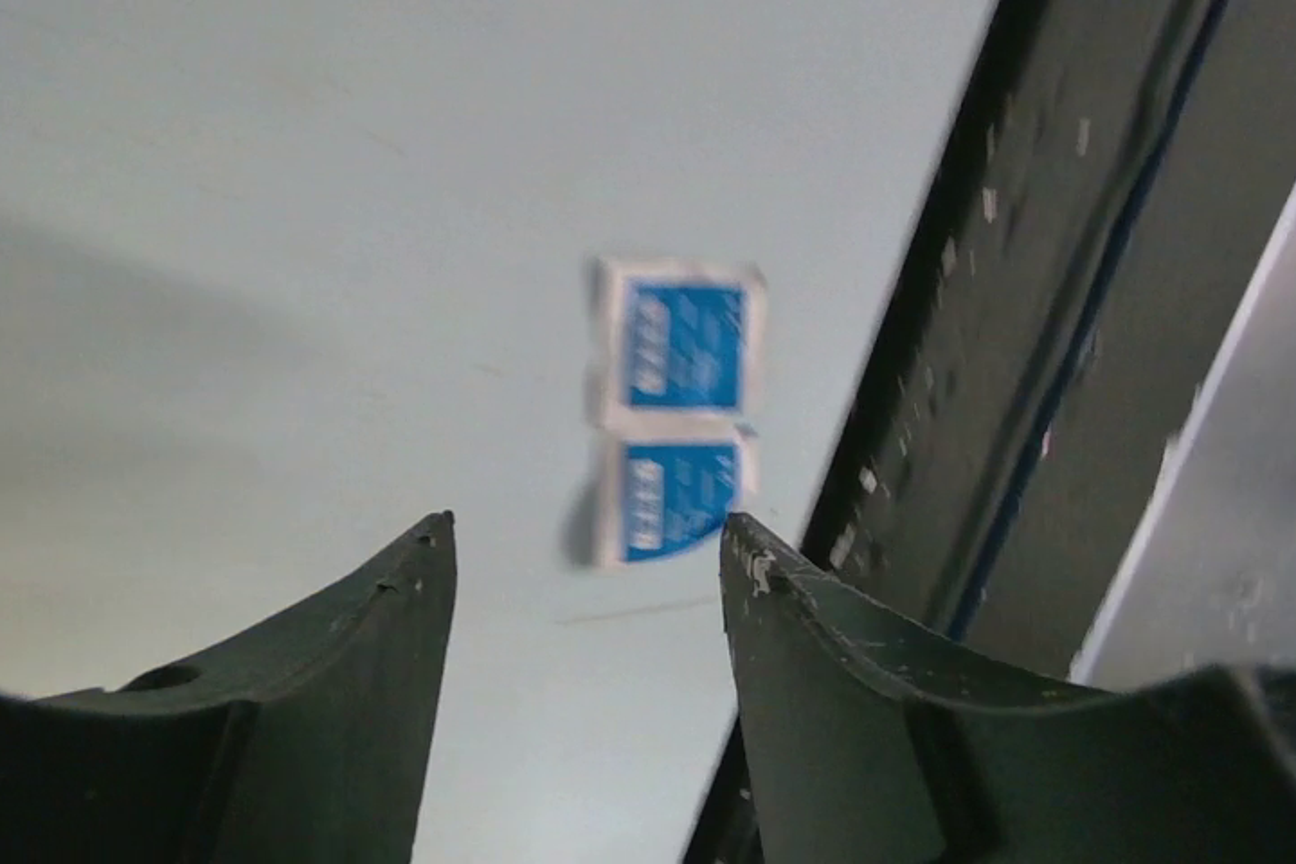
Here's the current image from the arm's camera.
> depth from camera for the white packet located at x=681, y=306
234 millimeters
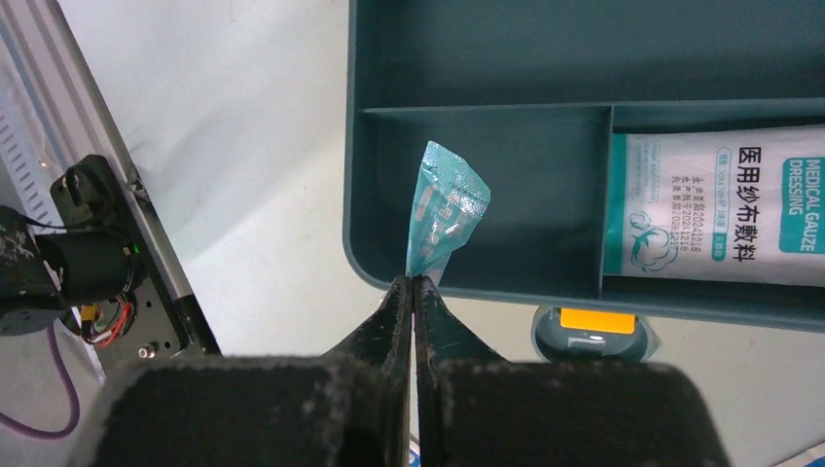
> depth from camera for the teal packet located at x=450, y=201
129 millimeters
